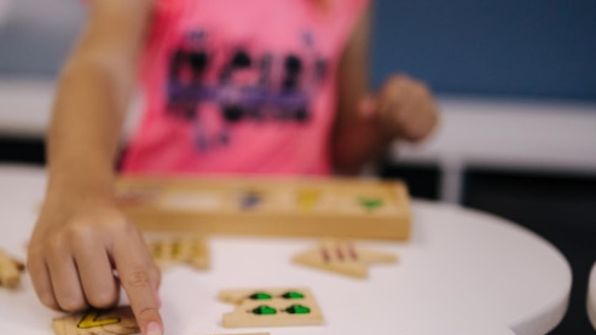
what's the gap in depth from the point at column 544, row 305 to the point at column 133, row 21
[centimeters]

around 30.5 cm

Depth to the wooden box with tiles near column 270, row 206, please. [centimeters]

around 92.0 cm

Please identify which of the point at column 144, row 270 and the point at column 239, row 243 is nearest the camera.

the point at column 144, row 270

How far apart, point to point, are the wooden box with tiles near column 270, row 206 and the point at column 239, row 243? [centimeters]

around 5.2 cm

